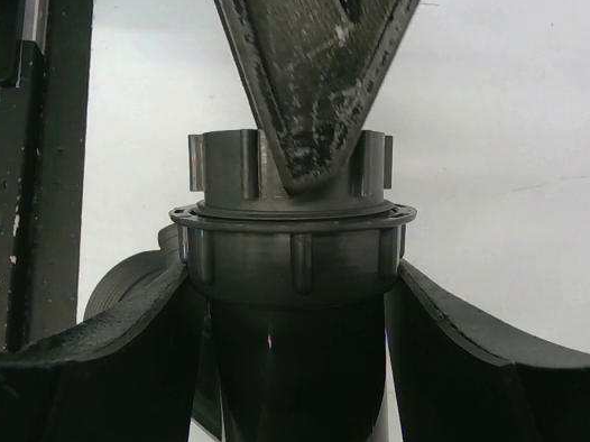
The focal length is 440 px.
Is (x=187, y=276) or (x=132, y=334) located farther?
(x=187, y=276)

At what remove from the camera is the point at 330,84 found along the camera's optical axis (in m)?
0.095

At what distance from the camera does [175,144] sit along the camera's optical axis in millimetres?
349

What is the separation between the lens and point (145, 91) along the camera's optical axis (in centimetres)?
35.5

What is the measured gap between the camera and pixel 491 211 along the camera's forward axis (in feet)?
1.283

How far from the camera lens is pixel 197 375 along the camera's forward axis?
134 millimetres

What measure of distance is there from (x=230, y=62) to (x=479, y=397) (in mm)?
357

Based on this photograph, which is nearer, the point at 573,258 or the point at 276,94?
the point at 276,94

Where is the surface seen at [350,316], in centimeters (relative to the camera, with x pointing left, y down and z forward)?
(-1.4, 2.4, 11.3)

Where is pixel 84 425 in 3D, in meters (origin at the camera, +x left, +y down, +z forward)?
(0.031, 0.030, 0.064)

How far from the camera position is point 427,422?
3.94 inches

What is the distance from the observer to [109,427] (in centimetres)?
7.2

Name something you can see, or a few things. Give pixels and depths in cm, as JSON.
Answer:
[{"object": "branched pipe fitting", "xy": [294, 390], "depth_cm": 11.1}]

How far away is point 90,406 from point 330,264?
60 mm

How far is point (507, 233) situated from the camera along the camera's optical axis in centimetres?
38.9

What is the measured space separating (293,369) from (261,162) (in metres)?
0.052

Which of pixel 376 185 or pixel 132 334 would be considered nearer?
pixel 132 334
